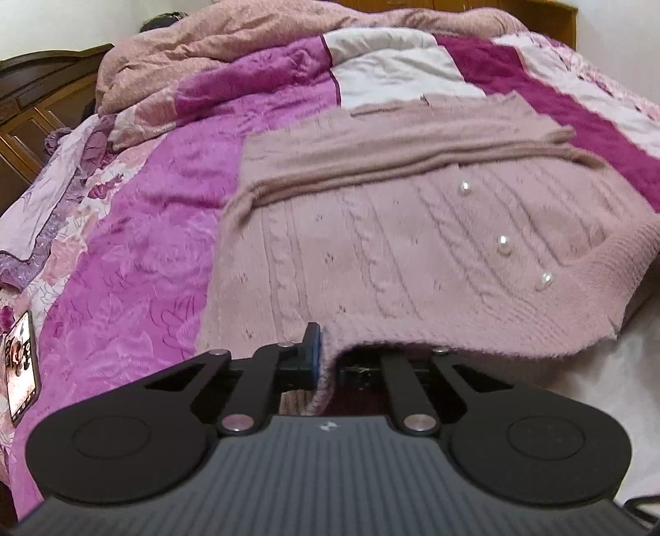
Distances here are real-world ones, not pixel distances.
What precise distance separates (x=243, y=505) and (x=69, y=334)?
0.297 meters

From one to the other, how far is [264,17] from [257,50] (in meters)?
0.124

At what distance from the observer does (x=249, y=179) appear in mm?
313

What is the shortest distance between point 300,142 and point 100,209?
36.6 cm

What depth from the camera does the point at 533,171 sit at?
0.271 m

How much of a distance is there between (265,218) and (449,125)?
0.259 metres

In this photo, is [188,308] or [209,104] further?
[209,104]

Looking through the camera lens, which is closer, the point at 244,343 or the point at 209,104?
the point at 244,343

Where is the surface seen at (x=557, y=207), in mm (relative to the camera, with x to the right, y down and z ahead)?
(209, -48, 224)

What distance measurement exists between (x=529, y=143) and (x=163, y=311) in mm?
433

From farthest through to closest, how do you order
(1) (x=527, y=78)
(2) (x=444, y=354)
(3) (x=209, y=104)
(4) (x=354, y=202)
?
(3) (x=209, y=104) → (1) (x=527, y=78) → (4) (x=354, y=202) → (2) (x=444, y=354)

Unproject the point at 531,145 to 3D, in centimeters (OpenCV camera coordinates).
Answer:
(24.3, -13.8, 29.8)

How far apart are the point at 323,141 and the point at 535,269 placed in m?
0.301

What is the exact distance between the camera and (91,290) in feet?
0.905

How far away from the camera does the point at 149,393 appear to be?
65 mm

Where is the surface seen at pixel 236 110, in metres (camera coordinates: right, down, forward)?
(-0.207, -0.329, 0.604)

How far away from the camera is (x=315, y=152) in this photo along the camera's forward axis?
33.5 centimetres

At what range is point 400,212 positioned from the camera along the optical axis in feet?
0.856

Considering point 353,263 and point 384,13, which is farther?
point 384,13

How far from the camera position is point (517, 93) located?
394 millimetres

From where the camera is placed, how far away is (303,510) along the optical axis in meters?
0.037

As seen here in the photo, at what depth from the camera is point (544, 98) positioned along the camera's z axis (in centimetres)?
40.7

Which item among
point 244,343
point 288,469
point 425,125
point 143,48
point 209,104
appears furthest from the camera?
point 143,48
